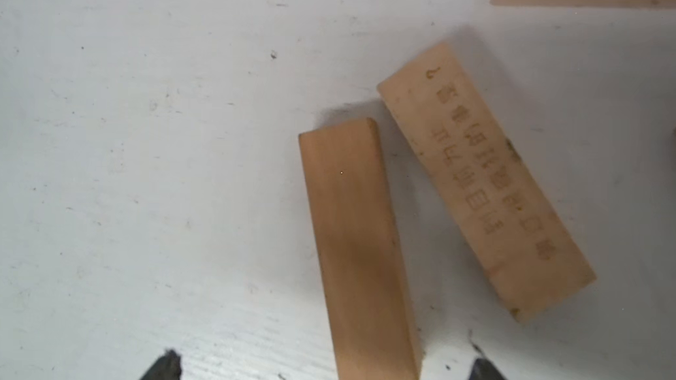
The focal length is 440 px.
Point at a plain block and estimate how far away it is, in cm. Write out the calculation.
Pixel: (357, 253)
Edge pixels: (319, 262), (401, 247)
Apparent size = √((401 - 319)² + (262 - 247)²) = 83 px
Physical size ≈ 2.5 cm
Depth = focal length × physical size / apparent size = 440 × 2.5 / 83 = 13.3 cm
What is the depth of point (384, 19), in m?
0.15
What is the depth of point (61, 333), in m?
0.18
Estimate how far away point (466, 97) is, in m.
0.13
